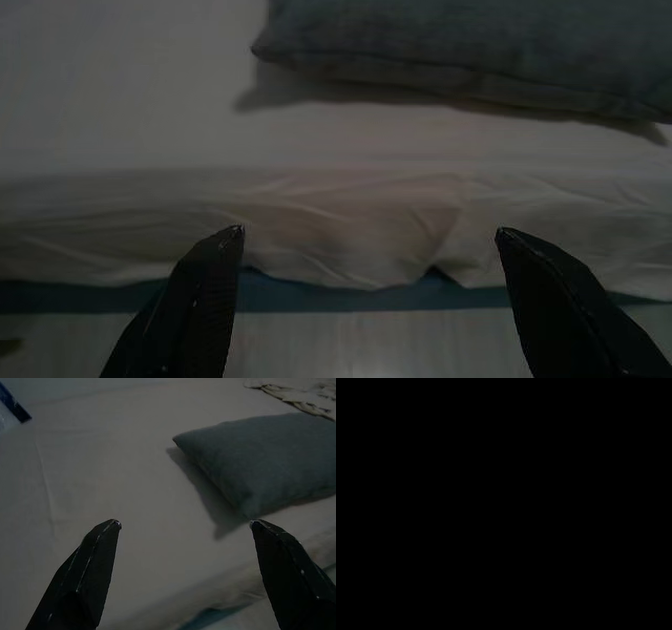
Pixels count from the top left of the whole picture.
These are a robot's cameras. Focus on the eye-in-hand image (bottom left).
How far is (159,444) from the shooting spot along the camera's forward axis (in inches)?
24.66

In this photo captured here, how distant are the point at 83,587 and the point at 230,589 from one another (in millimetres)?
353

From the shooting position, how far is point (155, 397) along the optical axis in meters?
0.854

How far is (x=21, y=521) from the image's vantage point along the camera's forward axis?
0.468 m

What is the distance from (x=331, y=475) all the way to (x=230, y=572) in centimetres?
25.8

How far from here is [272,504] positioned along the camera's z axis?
356 millimetres

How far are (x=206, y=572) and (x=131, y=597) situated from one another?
0.128 meters

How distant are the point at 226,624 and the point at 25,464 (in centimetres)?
77.5

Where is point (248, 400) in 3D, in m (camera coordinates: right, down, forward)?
(0.314, -0.401, 0.863)

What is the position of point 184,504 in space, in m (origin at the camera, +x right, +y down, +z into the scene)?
(0.034, 0.000, 0.468)

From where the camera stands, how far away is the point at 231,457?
15.82 inches

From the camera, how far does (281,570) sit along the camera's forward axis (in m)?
0.082

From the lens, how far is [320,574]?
7.0cm

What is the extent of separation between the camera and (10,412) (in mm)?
745

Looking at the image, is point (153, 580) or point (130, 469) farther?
point (130, 469)

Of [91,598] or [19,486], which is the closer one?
[91,598]

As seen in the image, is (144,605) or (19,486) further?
(19,486)
